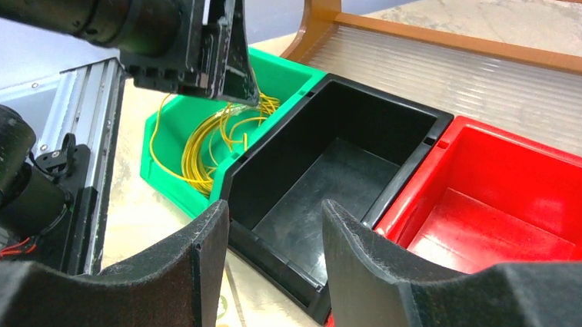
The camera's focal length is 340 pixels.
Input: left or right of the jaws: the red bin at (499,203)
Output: right
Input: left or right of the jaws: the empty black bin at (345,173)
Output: right
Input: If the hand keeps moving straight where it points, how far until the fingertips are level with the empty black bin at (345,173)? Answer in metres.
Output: about 0.127 metres
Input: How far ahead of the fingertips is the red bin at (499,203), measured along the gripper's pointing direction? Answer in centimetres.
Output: about 6.6 centimetres
